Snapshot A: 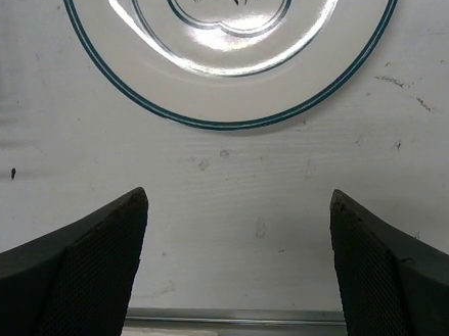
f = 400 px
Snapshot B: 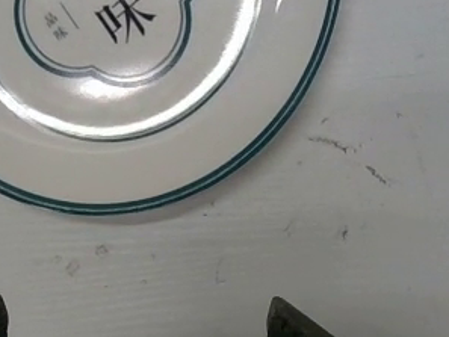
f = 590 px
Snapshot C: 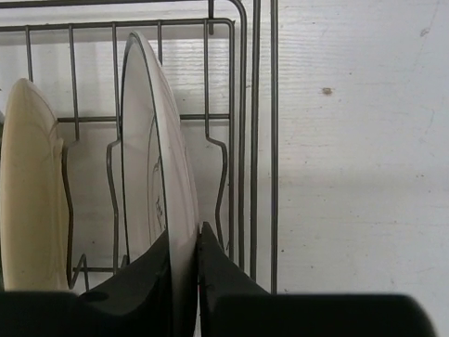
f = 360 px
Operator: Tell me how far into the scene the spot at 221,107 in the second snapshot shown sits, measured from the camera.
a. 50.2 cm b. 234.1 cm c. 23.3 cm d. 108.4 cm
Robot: c
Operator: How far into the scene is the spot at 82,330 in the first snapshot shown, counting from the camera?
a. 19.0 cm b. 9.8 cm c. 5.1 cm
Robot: b
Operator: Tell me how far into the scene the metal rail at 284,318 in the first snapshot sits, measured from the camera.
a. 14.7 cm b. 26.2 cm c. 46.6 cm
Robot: b
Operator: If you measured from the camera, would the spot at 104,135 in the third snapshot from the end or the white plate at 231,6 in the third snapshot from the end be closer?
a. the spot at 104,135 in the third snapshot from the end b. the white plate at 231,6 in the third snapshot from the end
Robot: b
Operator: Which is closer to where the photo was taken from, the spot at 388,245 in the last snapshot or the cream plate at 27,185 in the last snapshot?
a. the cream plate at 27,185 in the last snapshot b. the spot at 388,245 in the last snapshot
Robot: a
